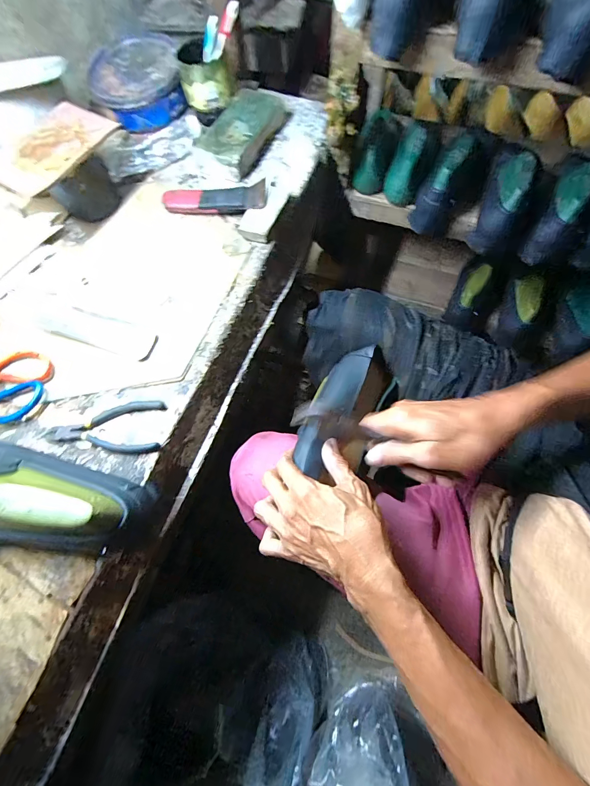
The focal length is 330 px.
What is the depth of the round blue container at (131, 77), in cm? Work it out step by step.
Opposite edges: (137, 36), (137, 133)
Actual size across the view: about 18.9 cm
Size in the image = 133 - 36 = 97 px
Distance = focal length * actual size / size in the image = 330 * 18.9 / 97 = 64.3 cm
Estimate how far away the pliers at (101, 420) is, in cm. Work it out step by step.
Opposite edges: (55, 443), (160, 443)
Actual size across the view: about 13.4 cm
Size in the image = 160 - 55 = 105 px
Distance = focal length * actual size / size in the image = 330 * 13.4 / 105 = 42.1 cm
